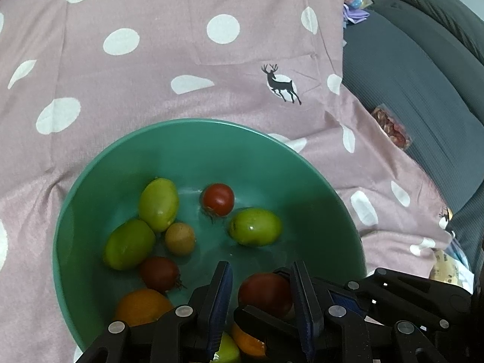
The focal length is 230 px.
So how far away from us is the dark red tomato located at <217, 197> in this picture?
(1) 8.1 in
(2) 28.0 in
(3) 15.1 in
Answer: (1)
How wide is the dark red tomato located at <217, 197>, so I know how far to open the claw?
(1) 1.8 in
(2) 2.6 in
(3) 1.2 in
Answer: (3)
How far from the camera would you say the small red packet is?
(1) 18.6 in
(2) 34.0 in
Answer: (1)
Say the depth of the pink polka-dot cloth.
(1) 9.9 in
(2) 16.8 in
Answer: (1)
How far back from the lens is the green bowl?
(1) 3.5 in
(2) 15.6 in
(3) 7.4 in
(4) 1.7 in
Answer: (3)
